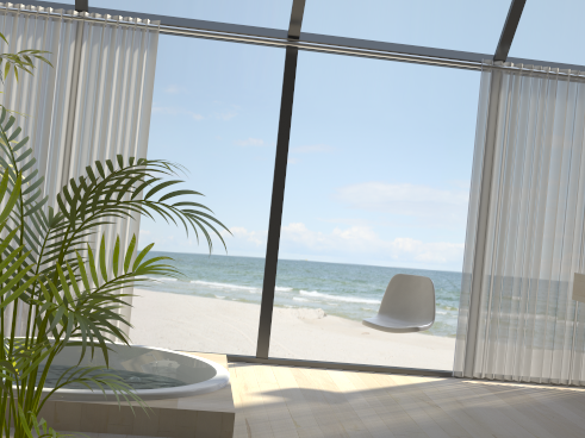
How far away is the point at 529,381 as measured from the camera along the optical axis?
22.9 ft

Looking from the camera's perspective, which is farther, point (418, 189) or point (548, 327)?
point (418, 189)

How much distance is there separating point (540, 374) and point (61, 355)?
120 inches

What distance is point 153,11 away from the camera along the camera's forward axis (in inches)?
657

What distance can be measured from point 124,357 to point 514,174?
275 cm

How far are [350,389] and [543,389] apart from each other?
1.43 metres

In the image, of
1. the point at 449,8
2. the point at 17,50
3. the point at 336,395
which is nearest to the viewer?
the point at 336,395

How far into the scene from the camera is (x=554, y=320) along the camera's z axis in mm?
6850

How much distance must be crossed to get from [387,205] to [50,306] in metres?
14.2

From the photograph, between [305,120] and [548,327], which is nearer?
[548,327]

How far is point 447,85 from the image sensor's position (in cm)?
1700

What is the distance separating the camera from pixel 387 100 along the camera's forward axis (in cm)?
1707

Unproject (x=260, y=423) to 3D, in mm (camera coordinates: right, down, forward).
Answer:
(-150, 967, 5047)

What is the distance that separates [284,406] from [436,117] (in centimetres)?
1206

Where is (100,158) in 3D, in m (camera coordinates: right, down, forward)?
(-1.18, -0.37, 6.60)

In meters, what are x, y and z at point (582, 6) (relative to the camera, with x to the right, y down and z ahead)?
(4.66, -3.43, 16.67)

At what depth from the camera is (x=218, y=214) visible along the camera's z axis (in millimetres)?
17037

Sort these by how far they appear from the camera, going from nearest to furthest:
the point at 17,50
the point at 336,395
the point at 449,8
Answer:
the point at 336,395, the point at 17,50, the point at 449,8

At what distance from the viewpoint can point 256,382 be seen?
6132 millimetres

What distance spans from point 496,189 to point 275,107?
1051 cm

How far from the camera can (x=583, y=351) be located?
6.92 metres

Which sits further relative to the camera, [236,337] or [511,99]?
[236,337]

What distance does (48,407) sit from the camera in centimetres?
455
